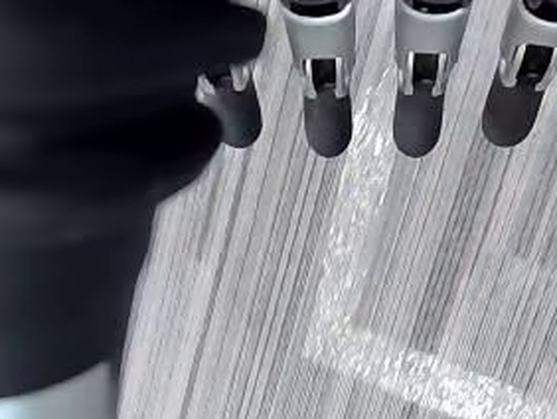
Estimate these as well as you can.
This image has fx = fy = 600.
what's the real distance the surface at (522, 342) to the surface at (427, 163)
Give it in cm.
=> Best guess: 20.2 centimetres.
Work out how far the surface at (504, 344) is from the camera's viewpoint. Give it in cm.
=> That's 56.8 centimetres.
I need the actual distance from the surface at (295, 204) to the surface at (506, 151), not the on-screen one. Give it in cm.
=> Around 23.6 centimetres, point to point.
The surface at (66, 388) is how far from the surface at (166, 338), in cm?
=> Approximately 73.2 centimetres.
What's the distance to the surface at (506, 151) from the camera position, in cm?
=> The depth is 57.1 centimetres.
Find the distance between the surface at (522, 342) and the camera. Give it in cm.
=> Depth: 56.0 centimetres.
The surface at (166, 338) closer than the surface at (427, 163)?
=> no
